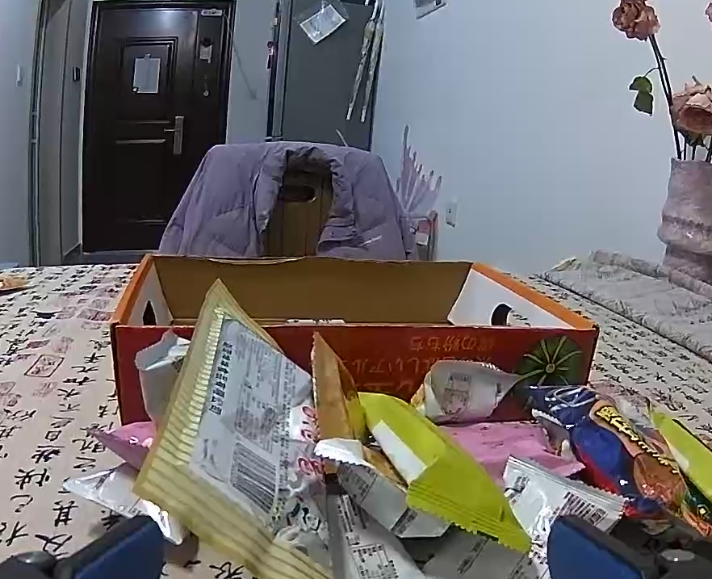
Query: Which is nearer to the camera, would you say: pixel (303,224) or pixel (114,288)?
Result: pixel (114,288)
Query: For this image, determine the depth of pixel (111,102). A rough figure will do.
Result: 4.5m
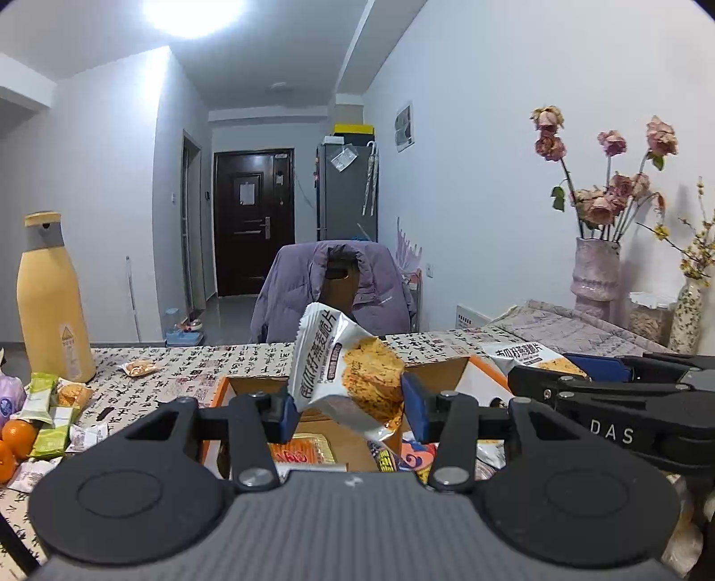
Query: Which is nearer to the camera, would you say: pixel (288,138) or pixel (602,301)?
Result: pixel (602,301)
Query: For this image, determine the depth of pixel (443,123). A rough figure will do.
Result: 1.7m
